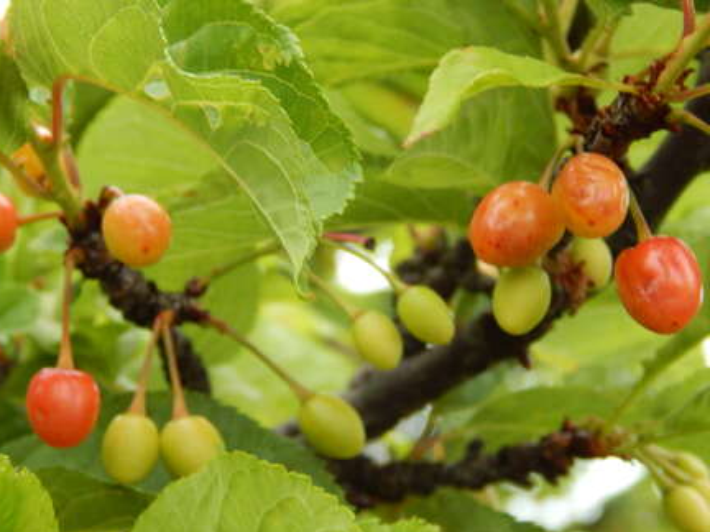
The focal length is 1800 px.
From this photo, how wide is the green unripe cherry at (x=521, y=299)? Give it in cm. Roughly is fine. Format: JSON
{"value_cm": 1}
What's the depth to the ripening fruit at (x=659, y=283)? Give it in cm. Roughly is fine. Format: JSON
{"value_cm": 31}
